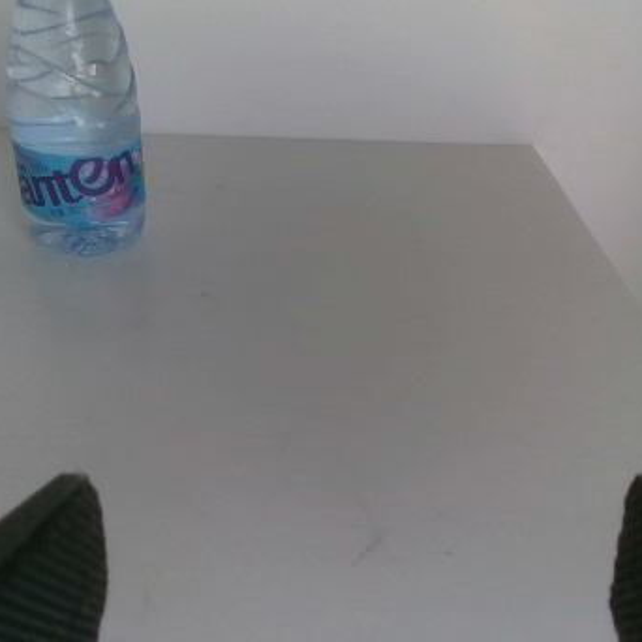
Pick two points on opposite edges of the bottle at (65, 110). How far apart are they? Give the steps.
Actual span ~ 6.6 cm
Opposite edges: (8, 114), (137, 106)
Span in pixels = sqrt((137 - 8)**2 + (114 - 106)**2) = 129 px
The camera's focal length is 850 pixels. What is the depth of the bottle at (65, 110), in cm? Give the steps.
Depth = focal length * actual span / span in pixels = 850 * 6.6 / 129 = 43.5 cm
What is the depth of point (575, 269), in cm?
49.5
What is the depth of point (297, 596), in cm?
28.2
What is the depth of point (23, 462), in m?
0.332
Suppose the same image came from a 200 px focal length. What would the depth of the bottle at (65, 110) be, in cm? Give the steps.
Depth = focal length * actual span / span in pixels = 200 * 6.6 / 129 = 10.2 cm
